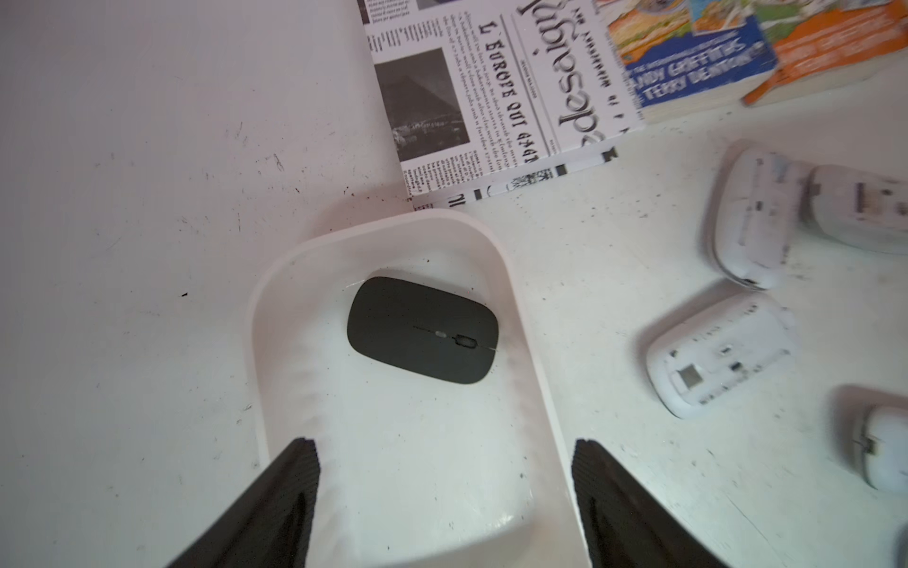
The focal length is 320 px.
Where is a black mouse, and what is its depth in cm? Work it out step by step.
Pixel: (423, 330)
Edges: (351, 308), (494, 350)
Size in pixels = √((494 − 351)² + (350 − 308)²) = 149 px
Physical size ≈ 10.8 cm
Depth = focal length × physical size / size in pixels = 320 × 10.8 / 149 = 23.2 cm
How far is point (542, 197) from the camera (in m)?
0.268
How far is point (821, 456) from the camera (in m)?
0.238
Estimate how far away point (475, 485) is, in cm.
22.9
